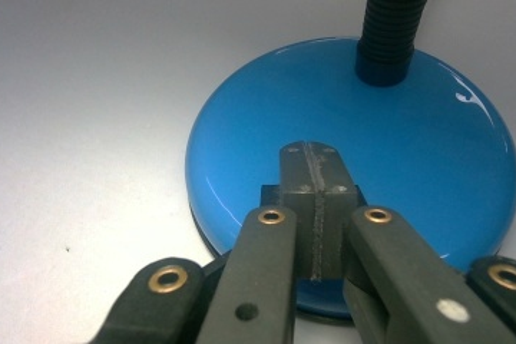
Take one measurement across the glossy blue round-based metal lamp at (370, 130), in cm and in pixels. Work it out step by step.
Physical span ≈ 13.1 cm
Endpoints: (197, 118), (511, 140)
Span in pixels = sqrt((511 - 197)^2 + (140 - 118)^2) = 315 px
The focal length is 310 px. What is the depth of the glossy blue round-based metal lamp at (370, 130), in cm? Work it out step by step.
Depth = focal length * physical span / span in pixels = 310 * 13.1 / 315 = 12.9 cm
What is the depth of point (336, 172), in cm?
8.6
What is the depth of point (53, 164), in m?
0.16
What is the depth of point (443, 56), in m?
0.19
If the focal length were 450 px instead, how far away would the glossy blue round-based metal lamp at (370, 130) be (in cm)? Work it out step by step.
Depth = focal length * physical span / span in pixels = 450 * 13.1 / 315 = 18.7 cm
